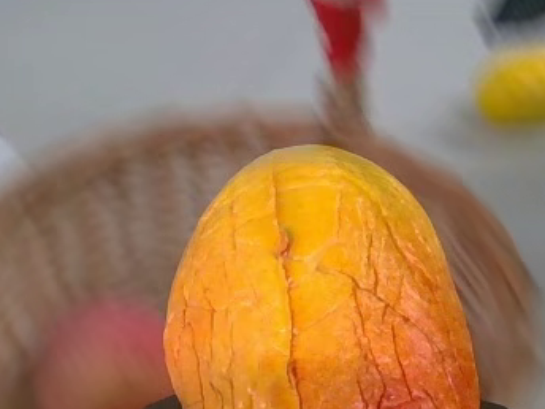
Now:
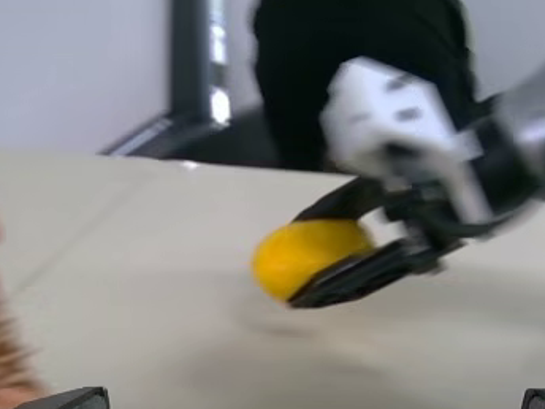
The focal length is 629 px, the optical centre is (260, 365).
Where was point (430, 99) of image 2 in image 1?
out of view
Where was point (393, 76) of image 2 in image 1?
out of view
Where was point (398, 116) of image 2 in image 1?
out of view
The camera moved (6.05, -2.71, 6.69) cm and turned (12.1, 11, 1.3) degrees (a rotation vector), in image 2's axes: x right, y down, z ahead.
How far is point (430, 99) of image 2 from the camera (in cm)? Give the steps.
Same point in image 1: out of view, so can't triangulate
Estimated depth: about 29.1 cm
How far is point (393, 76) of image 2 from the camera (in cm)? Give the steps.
Same point in image 1: out of view, so can't triangulate
Estimated depth: about 30.0 cm
